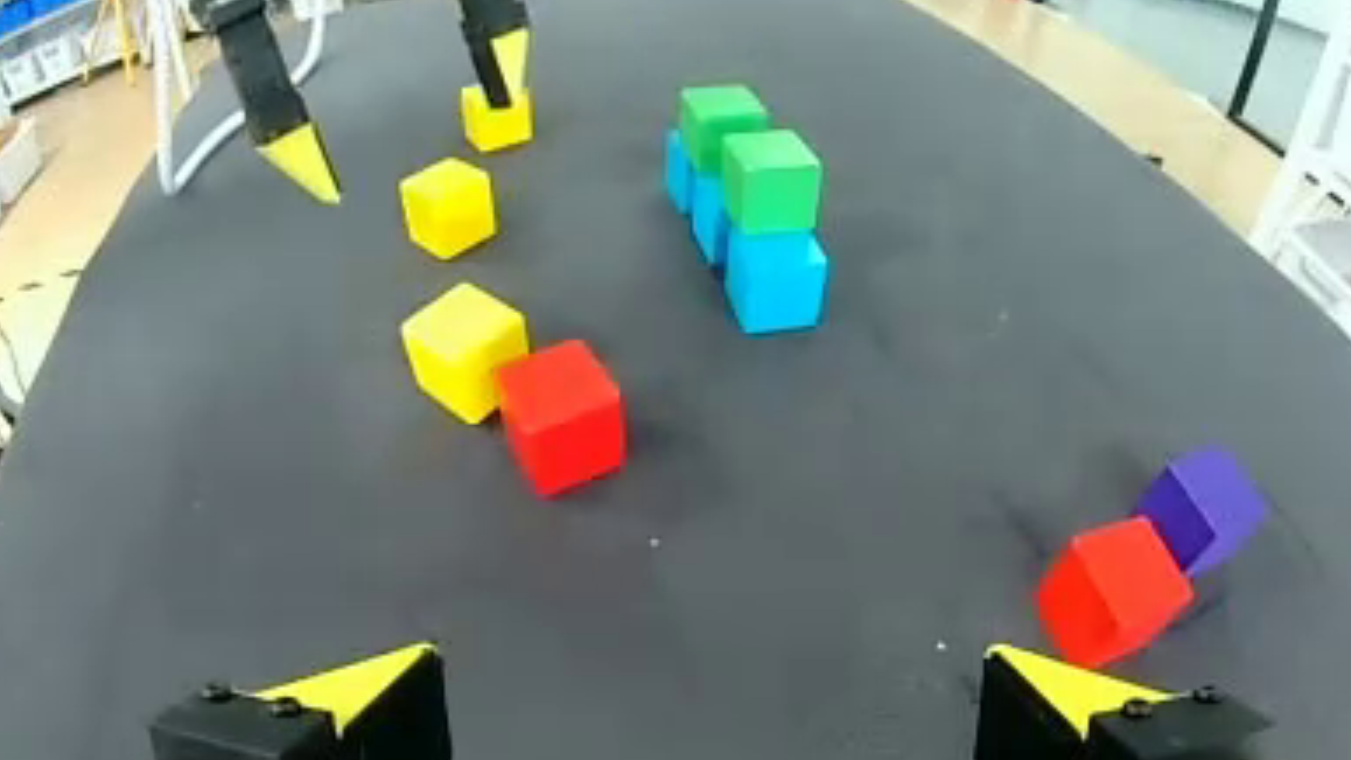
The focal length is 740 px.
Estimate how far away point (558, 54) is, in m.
0.48
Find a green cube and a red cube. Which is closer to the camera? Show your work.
Green cube: pixel (775, 176), depth ~ 25.0 cm
Red cube: pixel (558, 397), depth ~ 20.6 cm
Compare the depths: 20.6 < 25.0
Closer: red cube
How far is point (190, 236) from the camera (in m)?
0.31
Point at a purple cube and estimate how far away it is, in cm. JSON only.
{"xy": [1202, 502], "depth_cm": 19.4}
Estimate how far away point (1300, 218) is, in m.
1.15
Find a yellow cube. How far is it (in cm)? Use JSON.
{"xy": [449, 197], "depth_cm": 28.5}
